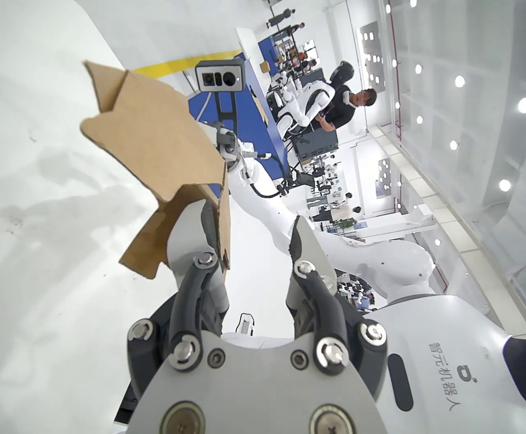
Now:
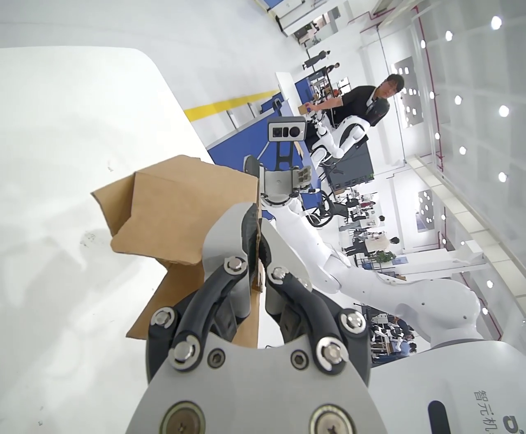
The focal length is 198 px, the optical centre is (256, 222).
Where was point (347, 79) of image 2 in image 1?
[313, 41]
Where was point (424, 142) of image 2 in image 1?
[385, 112]
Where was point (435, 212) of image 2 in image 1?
[392, 179]
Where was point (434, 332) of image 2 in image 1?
[390, 289]
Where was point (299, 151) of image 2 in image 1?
[263, 117]
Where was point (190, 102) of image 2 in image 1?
[138, 61]
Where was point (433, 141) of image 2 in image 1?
[393, 110]
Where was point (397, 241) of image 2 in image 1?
[359, 209]
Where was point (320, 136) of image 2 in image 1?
[286, 102]
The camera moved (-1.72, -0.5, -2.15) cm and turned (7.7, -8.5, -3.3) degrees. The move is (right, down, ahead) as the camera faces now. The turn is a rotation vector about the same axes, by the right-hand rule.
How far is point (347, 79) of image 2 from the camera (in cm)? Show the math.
In image 1: (313, 41)
Lens distortion: too large to triangulate
Estimated depth ≈ 593.3 cm
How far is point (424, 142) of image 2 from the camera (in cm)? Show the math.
In image 1: (385, 112)
Lens distortion: too large to triangulate
Estimated depth ≈ 595.6 cm
